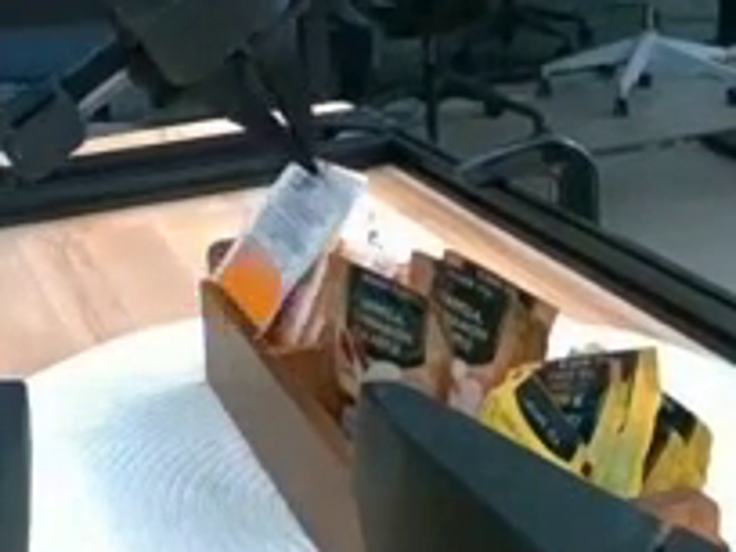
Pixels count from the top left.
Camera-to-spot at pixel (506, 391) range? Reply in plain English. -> Close to 37.8 centimeters.
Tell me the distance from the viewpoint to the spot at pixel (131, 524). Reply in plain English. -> Its depth is about 42.7 centimeters.
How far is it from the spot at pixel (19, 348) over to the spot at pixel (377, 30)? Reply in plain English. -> It comes to 301.1 centimeters.
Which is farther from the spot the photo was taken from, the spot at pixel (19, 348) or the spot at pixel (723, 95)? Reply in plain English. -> My answer is the spot at pixel (723, 95).
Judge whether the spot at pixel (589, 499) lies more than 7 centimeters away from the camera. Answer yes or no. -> yes
